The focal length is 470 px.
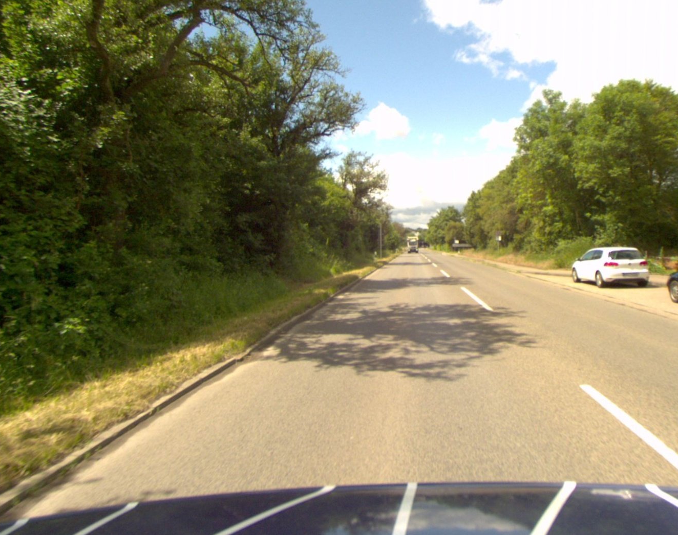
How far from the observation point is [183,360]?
759cm

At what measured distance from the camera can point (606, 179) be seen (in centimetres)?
2666

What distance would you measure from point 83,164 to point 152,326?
10.4ft

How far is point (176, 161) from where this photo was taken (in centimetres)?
1057

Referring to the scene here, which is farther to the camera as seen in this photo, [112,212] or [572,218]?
[572,218]

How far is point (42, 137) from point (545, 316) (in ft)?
32.5

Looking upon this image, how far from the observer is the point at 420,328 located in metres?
9.28

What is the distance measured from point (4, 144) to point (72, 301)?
7.92 ft

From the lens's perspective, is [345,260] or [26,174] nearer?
[26,174]

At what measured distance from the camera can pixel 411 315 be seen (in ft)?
36.0

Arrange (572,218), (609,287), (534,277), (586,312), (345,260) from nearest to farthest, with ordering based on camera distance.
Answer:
(586,312) < (609,287) < (534,277) < (572,218) < (345,260)

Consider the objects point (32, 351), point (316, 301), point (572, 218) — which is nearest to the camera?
point (32, 351)

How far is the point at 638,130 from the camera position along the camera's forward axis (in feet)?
73.8

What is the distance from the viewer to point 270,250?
19.0m

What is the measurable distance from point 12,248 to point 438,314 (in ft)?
25.3

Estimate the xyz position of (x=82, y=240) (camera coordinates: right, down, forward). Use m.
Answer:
(-4.70, -0.53, 9.71)

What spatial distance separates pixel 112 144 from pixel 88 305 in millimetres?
2640

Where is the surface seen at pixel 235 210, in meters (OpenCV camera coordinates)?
(-4.11, -2.40, 20.50)

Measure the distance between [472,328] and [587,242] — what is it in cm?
2141

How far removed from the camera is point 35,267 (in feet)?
26.0

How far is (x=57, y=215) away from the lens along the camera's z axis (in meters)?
8.04

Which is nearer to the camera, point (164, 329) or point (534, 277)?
point (164, 329)

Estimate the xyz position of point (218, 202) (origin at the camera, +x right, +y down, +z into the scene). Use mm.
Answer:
(-4040, -2304, 17312)
